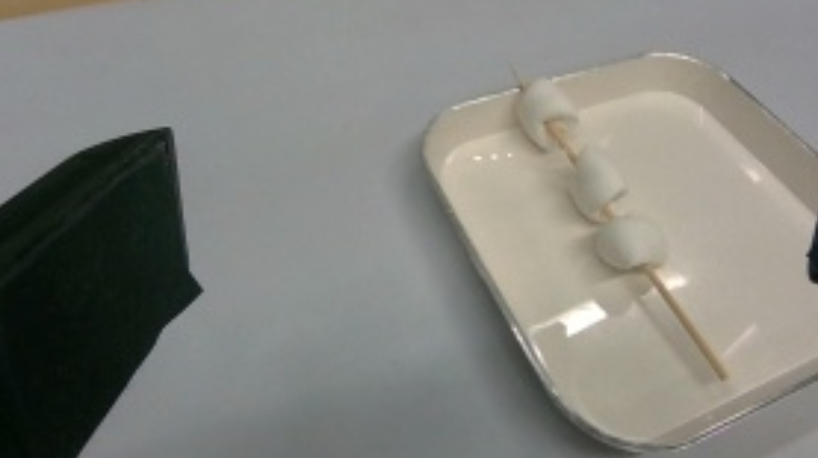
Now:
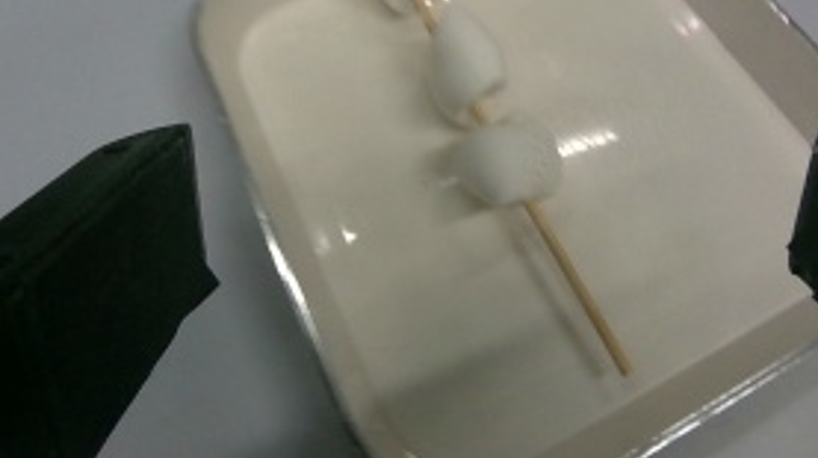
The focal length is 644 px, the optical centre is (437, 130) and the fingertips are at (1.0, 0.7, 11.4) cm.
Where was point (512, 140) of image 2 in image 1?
[635, 226]
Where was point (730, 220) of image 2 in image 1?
[788, 288]
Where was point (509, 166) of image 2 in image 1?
[635, 242]
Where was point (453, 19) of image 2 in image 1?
[589, 151]
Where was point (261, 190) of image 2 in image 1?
[478, 253]
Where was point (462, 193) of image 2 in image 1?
[600, 264]
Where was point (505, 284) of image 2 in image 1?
[633, 324]
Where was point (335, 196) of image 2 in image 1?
[513, 265]
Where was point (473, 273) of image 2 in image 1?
[611, 316]
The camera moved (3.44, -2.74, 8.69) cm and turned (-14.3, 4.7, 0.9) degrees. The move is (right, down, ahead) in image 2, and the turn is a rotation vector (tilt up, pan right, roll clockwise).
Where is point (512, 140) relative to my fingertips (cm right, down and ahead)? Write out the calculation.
In image 1: (635, 226)
Lens distortion: small
Without the rotation = (635, 226) rotated by (14.3, -4.7, -0.9) degrees = (578, 61)
Shift in y = 61 − 140 = -79 px
Pixels from centre = 61 − 130 = -69 px
Depth = (focal length × move down − pixels from centre × move ahead) ÷ shift = (644 × (-2.74) − (-69) × 8.69) ÷ (-79) = (-1764.56 − (-599.61)) ÷ (-79) = -1164.95 ÷ (-79) = 14.7 cm
Right of the camera = (x − centre x) × depth ÷ focal length = (512 − 437) × 14.7 ÷ 644 = 1.7 cm
Down from the camera = (y − centre y) × depth ÷ focal length = (140 − 130) × 14.7 ÷ 644 = 0.2 cm
Offset = (right, down, depth) − fingertips = (1.7, 0.2, 14.7) − (1.0, 0.7, 11.4) = (0.7, -0.5, 3.3) cm
Between the fingers? no
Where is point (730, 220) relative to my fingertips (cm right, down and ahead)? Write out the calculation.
In image 1: (788, 288)
Lens distortion: small
Without the rotation = (788, 288) rotated by (14.3, -4.7, -0.9) degrees = (715, 117)
Shift in y = 117 − 220 = -103 px
Pixels from centre = 117 − 130 = -13 px
Depth = (focal length × move down − pixels from centre × move ahead) ÷ shift = (644 × (-2.74) − (-13) × 8.69) ÷ (-103) = (-1764.56 − (-112.97)) ÷ (-103) = -1651.59 ÷ (-103) = 16.0 cm
Right of the camera = (x − centre x) × depth ÷ focal length = (730 − 437) × 16.0 ÷ 644 = 7.3 cm
Down from the camera = (y − centre y) × depth ÷ focal length = (220 − 130) × 16.0 ÷ 644 = 2.2 cm
Offset = (right, down, depth) − fingertips = (7.3, 2.2, 16.0) − (1.0, 0.7, 11.4) = (6.3, 1.5, 4.6) cm
Between the fingers? no
